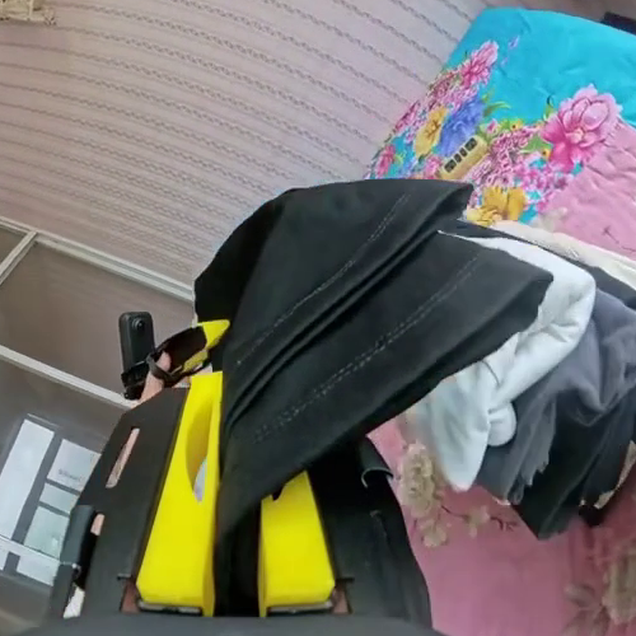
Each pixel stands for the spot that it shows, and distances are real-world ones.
What is the distance between the point at <60, 126> and the point at <3, 258>, measured point to point?
about 3.0 feet
depth of the point at <14, 146>
about 4.5 feet
Can you tell how far the point at <408, 92> is from the camera?
about 4.3 feet
